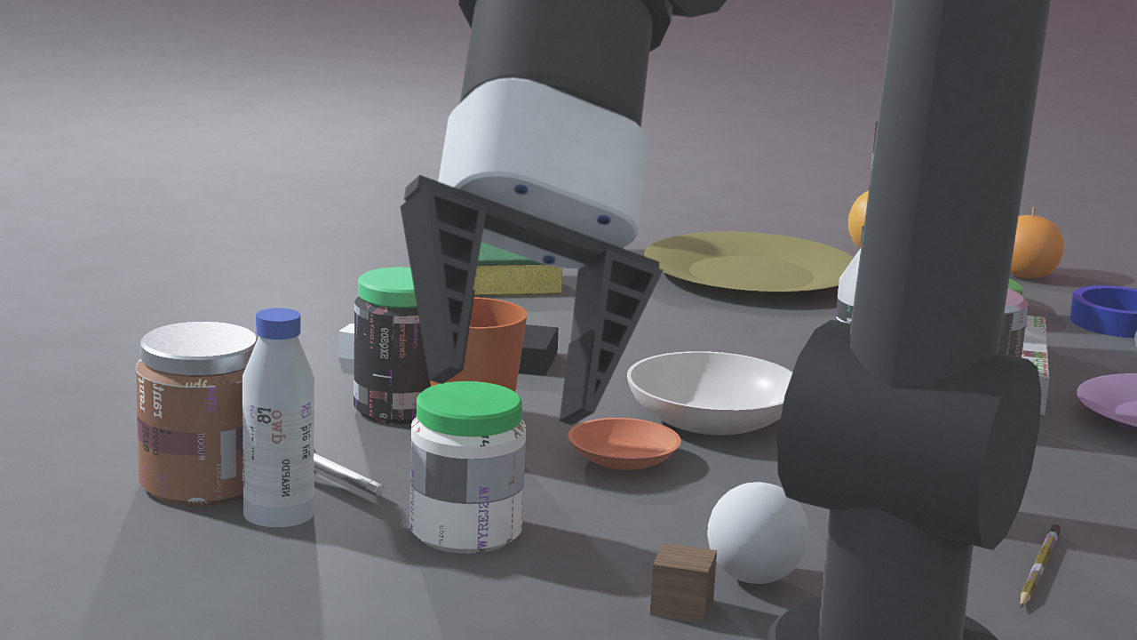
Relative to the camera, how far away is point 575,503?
140.0 cm

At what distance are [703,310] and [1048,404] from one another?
360 mm

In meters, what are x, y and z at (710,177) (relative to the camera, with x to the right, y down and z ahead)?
(0.175, -0.176, 2.402)

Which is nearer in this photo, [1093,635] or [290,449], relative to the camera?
[1093,635]

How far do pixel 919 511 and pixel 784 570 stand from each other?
8.81 inches

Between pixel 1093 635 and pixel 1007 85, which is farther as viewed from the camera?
pixel 1093 635

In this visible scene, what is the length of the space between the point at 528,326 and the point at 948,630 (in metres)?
0.69

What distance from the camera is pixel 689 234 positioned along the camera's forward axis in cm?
206.6

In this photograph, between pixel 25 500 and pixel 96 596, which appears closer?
pixel 96 596

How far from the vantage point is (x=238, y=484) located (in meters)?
1.37

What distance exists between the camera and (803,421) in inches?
42.05

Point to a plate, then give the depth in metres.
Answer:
(751,262), 2.021 metres

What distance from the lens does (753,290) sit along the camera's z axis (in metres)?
1.88

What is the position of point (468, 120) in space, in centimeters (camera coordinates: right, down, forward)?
(-3.6, -7.2, 70.2)

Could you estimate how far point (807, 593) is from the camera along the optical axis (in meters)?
1.27

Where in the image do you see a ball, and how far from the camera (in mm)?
[758, 532], 1247 mm

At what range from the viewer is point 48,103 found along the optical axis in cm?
265.2

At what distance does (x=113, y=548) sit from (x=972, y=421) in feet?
1.93

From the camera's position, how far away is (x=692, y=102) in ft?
9.37
